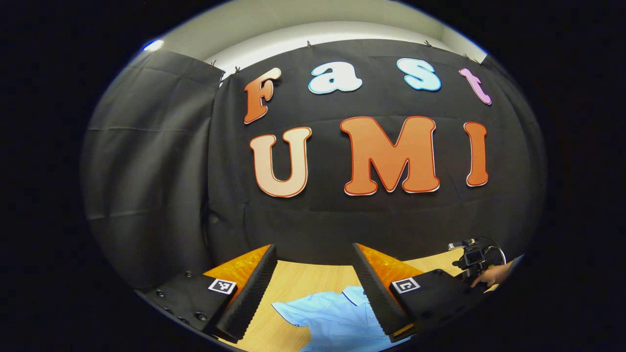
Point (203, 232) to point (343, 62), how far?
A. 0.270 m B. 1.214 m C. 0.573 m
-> B
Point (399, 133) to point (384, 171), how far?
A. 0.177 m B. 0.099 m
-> A
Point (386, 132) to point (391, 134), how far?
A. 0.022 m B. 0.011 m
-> A
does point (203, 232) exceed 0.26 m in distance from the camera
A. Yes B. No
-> A
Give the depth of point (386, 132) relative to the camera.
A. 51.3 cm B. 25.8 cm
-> A
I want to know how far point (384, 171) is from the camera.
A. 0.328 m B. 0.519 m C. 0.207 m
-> B
